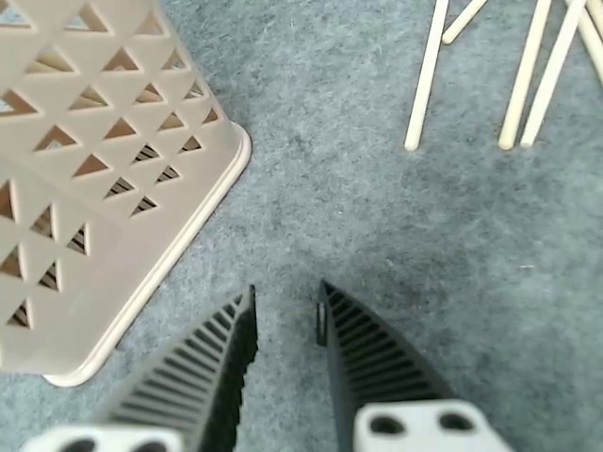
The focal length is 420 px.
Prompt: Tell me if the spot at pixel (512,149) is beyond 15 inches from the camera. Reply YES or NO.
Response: NO

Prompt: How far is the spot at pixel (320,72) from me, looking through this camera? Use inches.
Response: 7.9 inches

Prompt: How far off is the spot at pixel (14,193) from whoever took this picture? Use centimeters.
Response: 11.6 centimeters

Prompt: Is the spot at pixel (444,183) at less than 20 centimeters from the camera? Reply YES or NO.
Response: YES

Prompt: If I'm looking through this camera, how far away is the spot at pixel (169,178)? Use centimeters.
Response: 16.2 centimeters

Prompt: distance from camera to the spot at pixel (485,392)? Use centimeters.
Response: 13.5 centimeters

